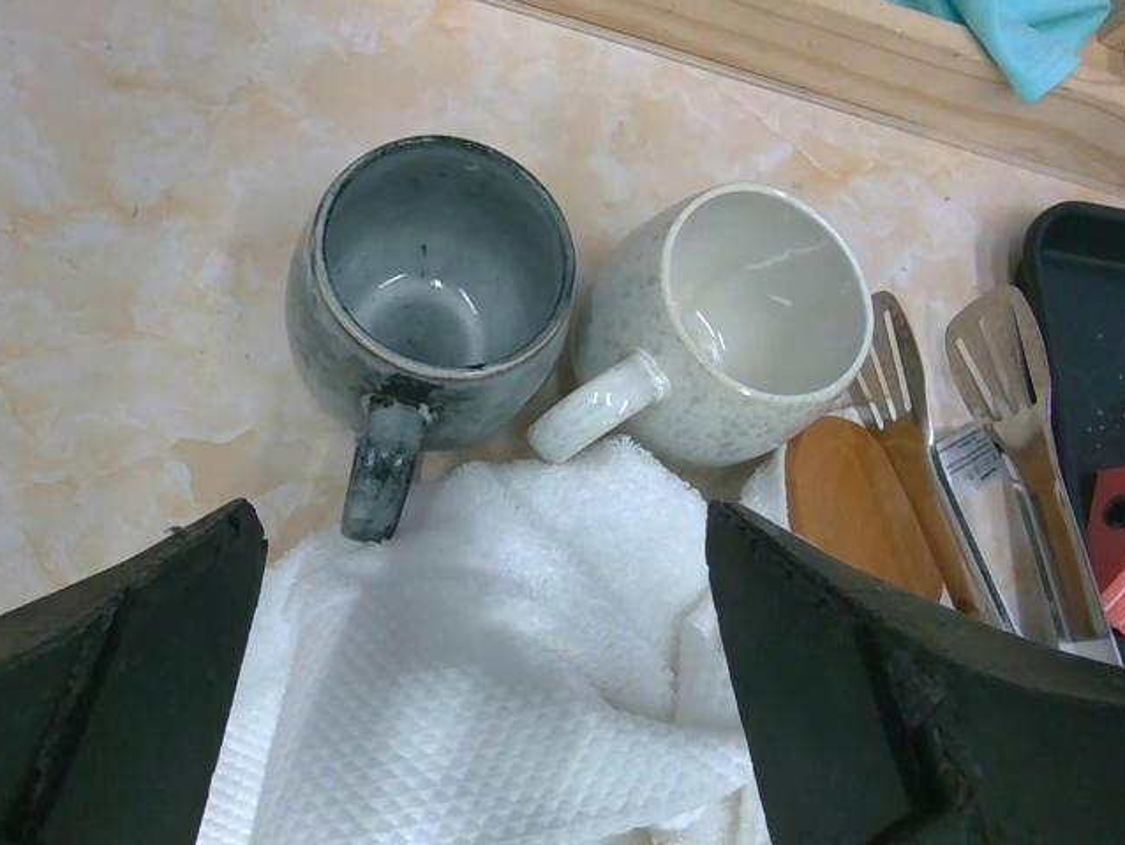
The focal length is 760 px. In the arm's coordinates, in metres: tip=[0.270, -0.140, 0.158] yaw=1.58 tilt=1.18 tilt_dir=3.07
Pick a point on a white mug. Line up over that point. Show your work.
White mug: at (746, 316)
Spot straight below the gripper: (430, 564)
Gap right in the image ~ 0.129 m
Gap up in the image ~ 0.106 m
Image right, in the arm's axes = (cos(yaw), sin(yaw)) = (cos(1.58), sin(1.58)) = (-0.009, 1.000)
Image up, in the arm's axes = (-sin(yaw), cos(yaw)) = (-1.000, -0.009)
Move = gap right * image right + gap up * image up = 0.129 * (-0.009, 1.000) + 0.106 * (-1.000, -0.009) = (-0.107, 0.128) m
New position = tip + move = (0.270, -0.140) + (-0.107, 0.128) = (0.163, -0.012) m
Length of the move = sqrt((-0.107)**2 + 0.128**2) = 0.167 m
Lined up before moving (within 0.02 m)? 0.167 >= 0.02, so no
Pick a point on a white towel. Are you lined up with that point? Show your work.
White towel: at (501, 706)
Spot straight below the gripper: (430, 564)
Gap right in the image ~ 0.014 m
Gap up in the image ~ -0.037 m
Image right, in the arm's axes = (cos(yaw), sin(yaw)) = (cos(1.58), sin(1.58)) = (-0.009, 1.000)
Image up, in the arm's axes = (-sin(yaw), cos(yaw)) = (-1.000, -0.009)
Move = gap right * image right + gap up * image up = 0.014 * (-0.009, 1.000) + (-0.037) * (-1.000, -0.009) = (0.037, 0.014) m
New position = tip + move = (0.270, -0.140) + (0.037, 0.014) = (0.307, -0.126) m
Length of the move = sqrt(0.037**2 + 0.014**2) = 0.040 m
Lined up (within 0.02 m)? 0.040 >= 0.02, so no
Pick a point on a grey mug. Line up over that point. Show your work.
Grey mug: at (434, 283)
Spot straight below the gripper: (430, 564)
Gap right in the image ~ 0.007 m
Gap up in the image ~ 0.119 m
Image right, in the arm's axes = (cos(yaw), sin(yaw)) = (cos(1.58), sin(1.58)) = (-0.009, 1.000)
Image up, in the arm's axes = (-sin(yaw), cos(yaw)) = (-1.000, -0.009)
Move = gap right * image right + gap up * image up = 0.007 * (-0.009, 1.000) + 0.119 * (-1.000, -0.009) = (-0.119, 0.006) m
New position = tip + move = (0.270, -0.140) + (-0.119, 0.006) = (0.151, -0.134) m
Length of the move = sqrt((-0.119)**2 + 0.006**2) = 0.119 m
Lined up before moving (within 0.02 m)? 0.119 >= 0.02, so no
